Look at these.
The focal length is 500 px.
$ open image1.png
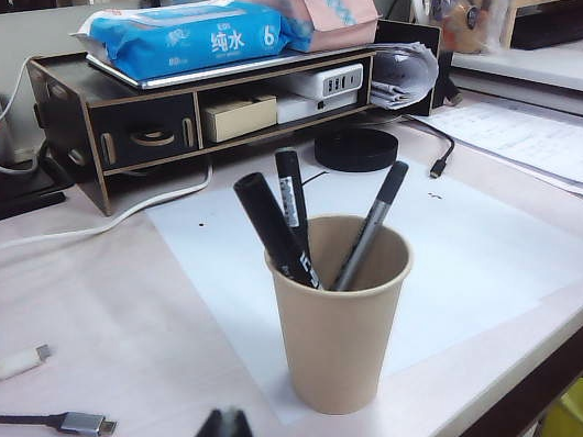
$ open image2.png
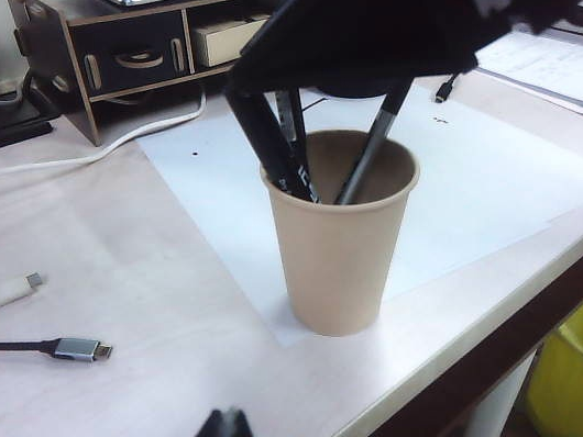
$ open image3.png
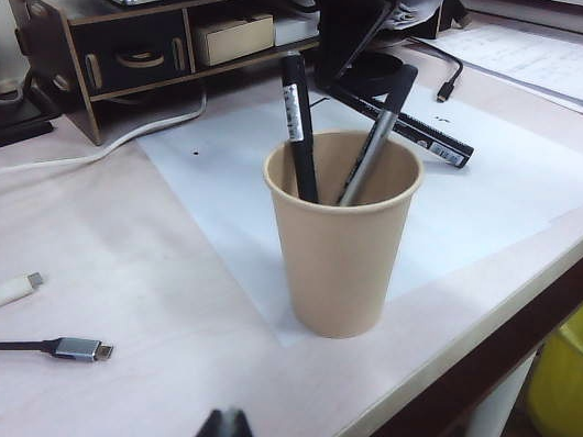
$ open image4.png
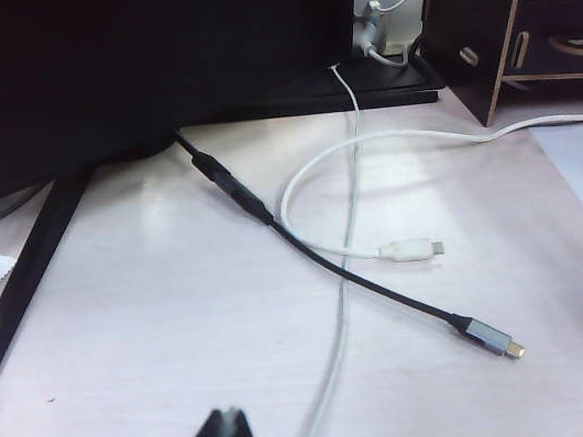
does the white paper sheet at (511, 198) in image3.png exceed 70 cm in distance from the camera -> No
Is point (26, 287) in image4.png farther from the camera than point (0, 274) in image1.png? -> No
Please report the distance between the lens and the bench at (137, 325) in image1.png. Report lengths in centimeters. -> 34.4
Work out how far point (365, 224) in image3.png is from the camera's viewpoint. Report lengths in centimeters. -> 21.6
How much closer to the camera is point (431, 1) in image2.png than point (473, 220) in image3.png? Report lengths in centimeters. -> 21.0
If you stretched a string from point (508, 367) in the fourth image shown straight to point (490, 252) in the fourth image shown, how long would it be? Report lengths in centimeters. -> 8.8
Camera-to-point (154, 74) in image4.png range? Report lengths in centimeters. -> 33.3
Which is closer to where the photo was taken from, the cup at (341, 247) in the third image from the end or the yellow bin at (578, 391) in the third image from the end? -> cup
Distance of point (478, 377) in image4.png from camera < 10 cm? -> No
